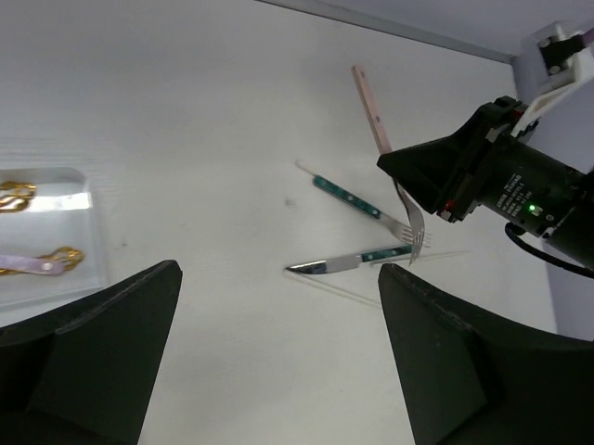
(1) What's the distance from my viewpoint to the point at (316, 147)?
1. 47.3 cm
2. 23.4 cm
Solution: 1
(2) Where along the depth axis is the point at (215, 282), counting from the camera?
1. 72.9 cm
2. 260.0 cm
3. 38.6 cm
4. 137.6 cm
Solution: 3
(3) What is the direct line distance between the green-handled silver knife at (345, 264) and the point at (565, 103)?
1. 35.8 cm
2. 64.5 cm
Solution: 2
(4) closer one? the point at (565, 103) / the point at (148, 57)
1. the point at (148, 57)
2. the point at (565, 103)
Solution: 1
